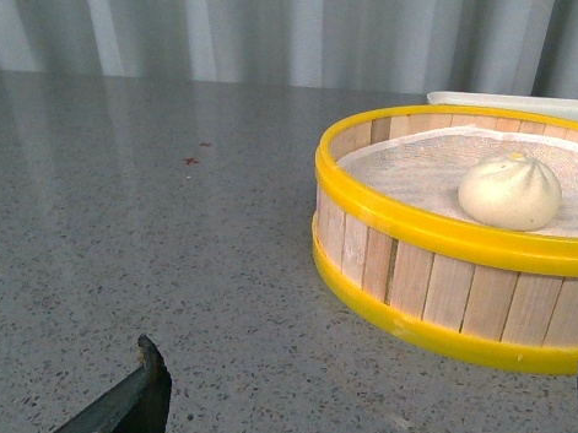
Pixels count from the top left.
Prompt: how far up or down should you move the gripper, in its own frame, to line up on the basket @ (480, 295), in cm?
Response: Move the gripper 4 cm down.

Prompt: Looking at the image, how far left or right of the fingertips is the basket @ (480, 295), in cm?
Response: Around 6 cm right.

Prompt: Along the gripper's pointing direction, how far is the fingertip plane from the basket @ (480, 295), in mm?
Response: It's 96 mm.

